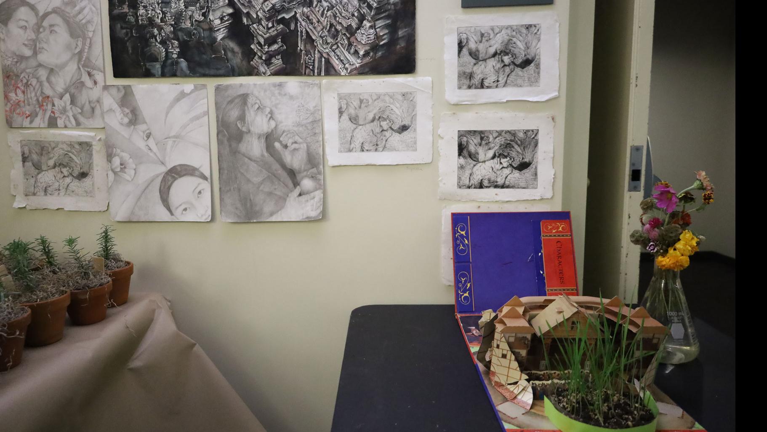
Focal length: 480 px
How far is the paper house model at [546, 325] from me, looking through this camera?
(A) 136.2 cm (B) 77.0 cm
B

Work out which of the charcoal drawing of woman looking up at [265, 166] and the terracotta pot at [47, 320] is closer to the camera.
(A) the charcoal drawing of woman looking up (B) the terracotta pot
B

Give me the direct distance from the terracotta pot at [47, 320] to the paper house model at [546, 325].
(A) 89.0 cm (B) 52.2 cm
A

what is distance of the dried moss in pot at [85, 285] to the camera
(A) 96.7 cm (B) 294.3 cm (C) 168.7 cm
A

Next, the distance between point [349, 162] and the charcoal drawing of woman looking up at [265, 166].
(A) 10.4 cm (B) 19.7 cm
B

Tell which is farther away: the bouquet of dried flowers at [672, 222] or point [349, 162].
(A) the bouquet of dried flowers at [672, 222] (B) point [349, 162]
B

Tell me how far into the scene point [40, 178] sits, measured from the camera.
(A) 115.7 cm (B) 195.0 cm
A

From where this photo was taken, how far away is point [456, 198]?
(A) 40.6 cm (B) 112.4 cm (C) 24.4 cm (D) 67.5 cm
B

